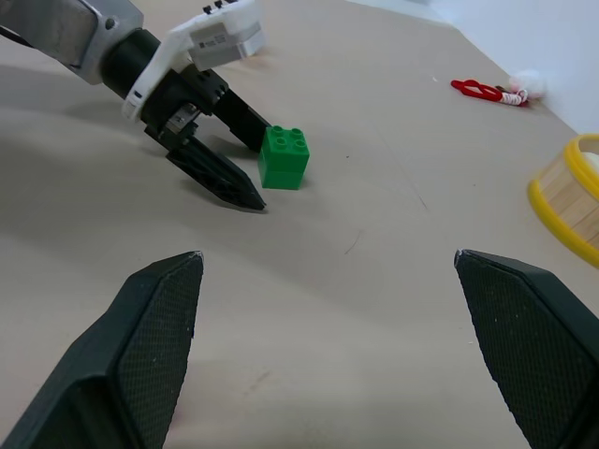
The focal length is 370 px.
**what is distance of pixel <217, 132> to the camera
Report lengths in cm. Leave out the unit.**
32.4

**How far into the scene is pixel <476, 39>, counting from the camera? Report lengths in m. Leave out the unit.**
0.701

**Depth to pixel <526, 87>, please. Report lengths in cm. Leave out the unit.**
59.9

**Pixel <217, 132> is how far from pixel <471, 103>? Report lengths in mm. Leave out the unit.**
407

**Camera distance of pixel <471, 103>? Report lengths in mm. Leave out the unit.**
542

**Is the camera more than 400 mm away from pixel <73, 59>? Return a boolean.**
False

